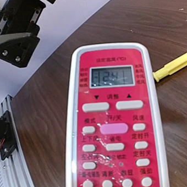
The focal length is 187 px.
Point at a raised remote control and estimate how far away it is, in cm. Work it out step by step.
Pixel: (114, 129)
Edge pixels: (66, 147), (164, 142)
Apparent span = sqrt((164 - 66)^2 + (147 - 142)^2) = 98 px
Actual span ≈ 5.2 cm
Depth = focal length * actual span / apparent span = 187 * 5.2 / 98 = 9.9 cm
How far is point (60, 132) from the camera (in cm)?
38.0
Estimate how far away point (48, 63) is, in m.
0.596
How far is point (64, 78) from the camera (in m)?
0.484
